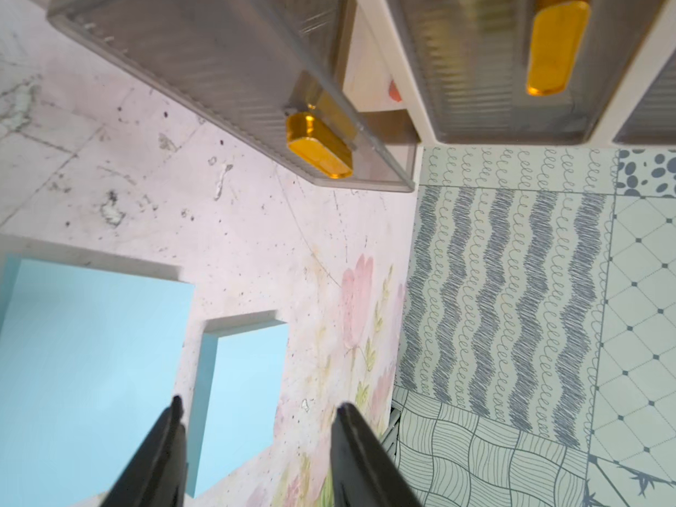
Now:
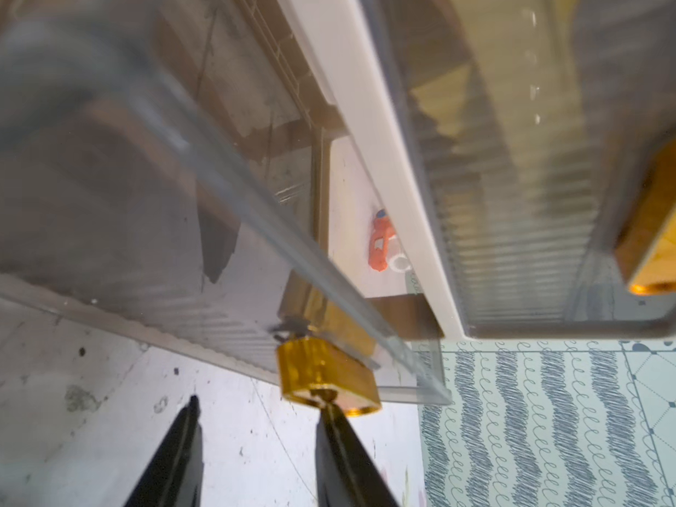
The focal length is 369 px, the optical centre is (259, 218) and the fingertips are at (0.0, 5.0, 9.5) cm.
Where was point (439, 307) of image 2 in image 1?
[416, 117]
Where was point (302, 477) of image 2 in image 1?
[305, 238]
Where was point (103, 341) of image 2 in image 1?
[177, 110]
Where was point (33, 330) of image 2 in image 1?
[138, 94]
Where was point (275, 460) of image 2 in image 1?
[286, 219]
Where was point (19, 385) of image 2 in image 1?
[135, 125]
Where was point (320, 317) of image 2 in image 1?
[315, 100]
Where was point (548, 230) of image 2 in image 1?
[485, 45]
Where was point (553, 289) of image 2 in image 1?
[494, 98]
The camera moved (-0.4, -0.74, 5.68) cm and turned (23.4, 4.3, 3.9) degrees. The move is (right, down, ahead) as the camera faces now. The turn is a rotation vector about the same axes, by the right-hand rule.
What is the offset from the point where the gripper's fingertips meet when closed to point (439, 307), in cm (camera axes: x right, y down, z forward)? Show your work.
Same point in image 1: (416, 117)
Lens distortion: small
Corrected for the turn = (416, 117) rotated by (-23.4, -4.3, -3.9) degrees = (378, 262)
Parallax in x = 378 - 439 = -61 px
Pixels from centre = 378 - 259 = 119 px
Depth = (focal length · move right - pixels from centre · move ahead) / parallax = (369 · (-0.4) - 119 · 5.68) / (-61) = (-147.6 - 675.92) / (-61) = -823.52 / (-61) = 13.5 cm
Right of the camera ≈ 6.6 cm
Down from the camera ≈ 3.1 cm
From the fingertips = (right, down, depth) - fingertips = (6.6, 3.1, 13.5) - (0.0, 5.0, 9.5) = (6.6, -1.9, 4.0) cm
Between the fingers? no
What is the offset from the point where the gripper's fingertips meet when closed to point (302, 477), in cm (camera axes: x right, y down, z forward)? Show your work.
Same point in image 1: (305, 238)
Lens distortion: small, but non-square pixels can throw off triangulation
Depth by eye ≈ 20.0 cm
Right of the camera ≈ 2.3 cm
Down from the camera ≈ 13.1 cm
From the fingertips = (right, down, depth) - fingertips = (2.3, 13.1, 20.0) - (0.0, 5.0, 9.5) = (2.3, 8.1, 10.5) cm
Between the fingers? no
